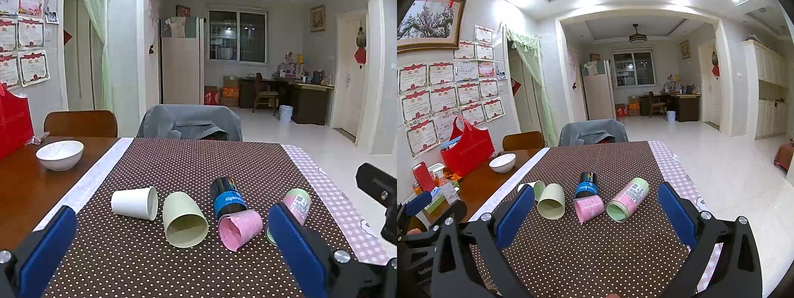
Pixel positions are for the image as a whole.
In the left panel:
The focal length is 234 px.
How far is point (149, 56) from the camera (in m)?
2.843
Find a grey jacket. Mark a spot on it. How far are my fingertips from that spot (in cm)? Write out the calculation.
Where the fingertips would meet: at (171, 202), depth ≈ 13.1 cm
Grey jacket: at (189, 121), depth ≈ 116.9 cm
Forward = object depth - fingertip depth = 116.9 - 13.1 = 103.8 cm
Right of the fingertips ≈ 9.0 cm
Down from the fingertips ≈ -12.9 cm
Straight-line distance = √(forward² + right² + down²) = √(103.8² + 9.0² + (-12.9)²) = 105.0 cm
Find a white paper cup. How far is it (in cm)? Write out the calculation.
Position in the image: (134, 203)
Opposite edges: (134, 189), (134, 217)
Span in the image = 217 - 189 = 28 px
True span ≈ 6.0 cm
Distance = focal length × true span / span in the image = 234 × 6.0 / 28 = 50.1 cm
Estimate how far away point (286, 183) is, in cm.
60.9
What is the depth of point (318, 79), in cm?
350.5
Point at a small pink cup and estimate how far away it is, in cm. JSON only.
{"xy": [240, 229], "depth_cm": 38.0}
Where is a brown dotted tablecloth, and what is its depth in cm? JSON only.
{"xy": [169, 285], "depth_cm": 32.3}
